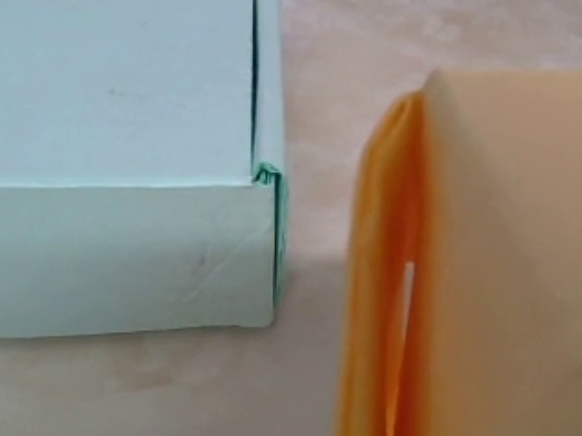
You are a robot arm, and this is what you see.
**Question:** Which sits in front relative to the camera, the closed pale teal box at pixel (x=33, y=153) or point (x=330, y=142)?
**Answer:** the closed pale teal box at pixel (x=33, y=153)

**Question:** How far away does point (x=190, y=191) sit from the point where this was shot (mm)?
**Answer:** ~143 mm

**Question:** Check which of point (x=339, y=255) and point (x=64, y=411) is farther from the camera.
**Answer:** point (x=339, y=255)

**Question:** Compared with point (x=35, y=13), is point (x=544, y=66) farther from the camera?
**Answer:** yes

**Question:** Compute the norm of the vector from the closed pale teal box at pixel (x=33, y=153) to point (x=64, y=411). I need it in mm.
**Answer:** ~53 mm

